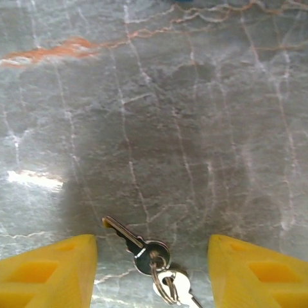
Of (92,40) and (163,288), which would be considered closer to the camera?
(92,40)

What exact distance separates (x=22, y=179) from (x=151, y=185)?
4.6cm

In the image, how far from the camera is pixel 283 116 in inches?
3.19

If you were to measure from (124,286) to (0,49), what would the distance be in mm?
96

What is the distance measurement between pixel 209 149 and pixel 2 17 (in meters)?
0.078

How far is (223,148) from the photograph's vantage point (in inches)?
3.32

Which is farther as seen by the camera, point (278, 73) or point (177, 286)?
point (177, 286)

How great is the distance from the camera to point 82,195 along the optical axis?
0.091 meters

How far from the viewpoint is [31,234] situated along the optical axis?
9.6 centimetres

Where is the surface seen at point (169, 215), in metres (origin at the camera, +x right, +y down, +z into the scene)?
(0.006, 0.023, 0.092)

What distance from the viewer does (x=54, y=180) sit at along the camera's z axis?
0.089 meters

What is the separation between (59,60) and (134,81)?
0.97 inches

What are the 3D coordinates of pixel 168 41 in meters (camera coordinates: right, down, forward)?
(0.005, -0.034, 0.076)

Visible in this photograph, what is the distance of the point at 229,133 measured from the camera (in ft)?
0.273

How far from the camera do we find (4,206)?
0.093m

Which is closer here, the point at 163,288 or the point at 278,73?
the point at 278,73

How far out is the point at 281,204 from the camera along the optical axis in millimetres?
89
